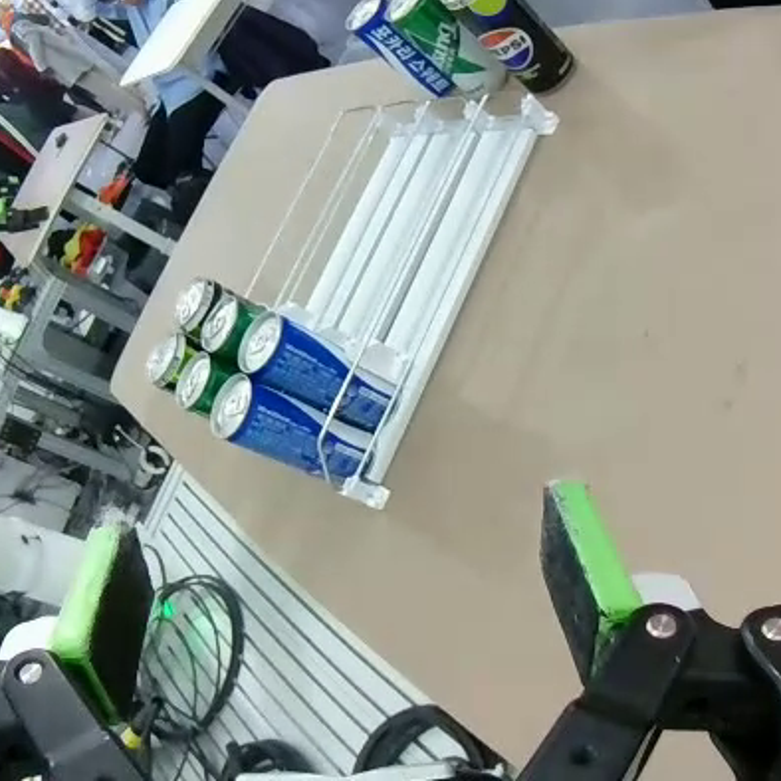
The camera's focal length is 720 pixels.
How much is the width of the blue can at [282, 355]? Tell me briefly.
My estimate is 5.1 centimetres.
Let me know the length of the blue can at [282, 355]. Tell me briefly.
It's about 13.1 centimetres long.
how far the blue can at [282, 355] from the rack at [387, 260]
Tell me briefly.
~21.3 centimetres
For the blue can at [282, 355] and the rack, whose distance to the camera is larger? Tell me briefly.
That's the rack.
